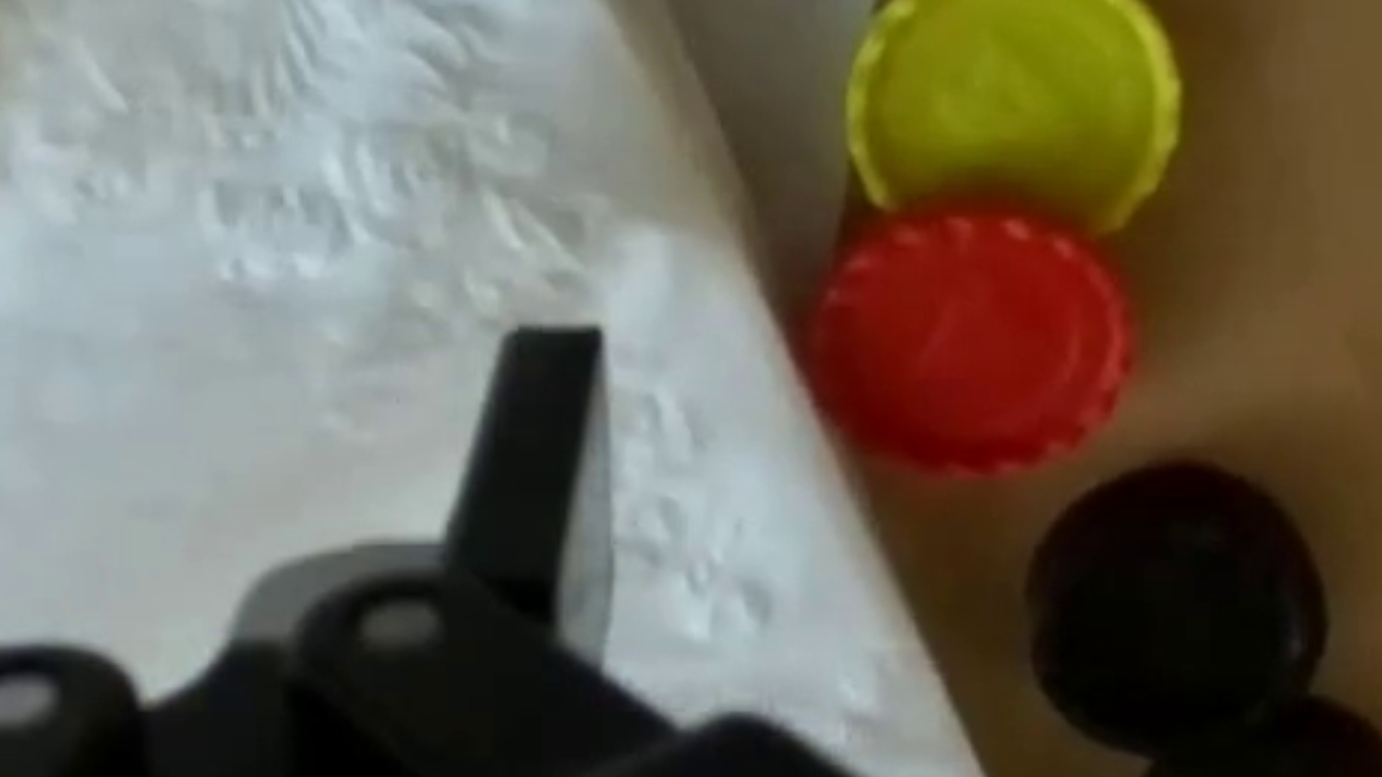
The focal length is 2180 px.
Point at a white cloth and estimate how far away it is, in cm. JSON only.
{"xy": [311, 135], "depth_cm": 19.9}
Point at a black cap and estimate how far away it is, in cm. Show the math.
Pixel: (1172, 567)
Opposite edges: (1032, 652), (1309, 559)
Apparent span = √((1309 - 1032)² + (652 - 559)²) = 292 px
Actual span ≈ 3.0 cm
Distance = focal length × actual span / apparent span = 2180 × 3.0 / 292 = 22.4 cm
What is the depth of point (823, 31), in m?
0.208
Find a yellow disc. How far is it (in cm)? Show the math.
Pixel: (1011, 81)
Opposite edges: (857, 65), (1176, 102)
Apparent span = √((1176 - 857)² + (102 - 65)²) = 321 px
Actual span ≈ 3.1 cm
Distance = focal length × actual span / apparent span = 2180 × 3.1 / 321 = 21.1 cm
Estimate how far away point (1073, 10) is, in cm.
20.5
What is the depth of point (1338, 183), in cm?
21.5
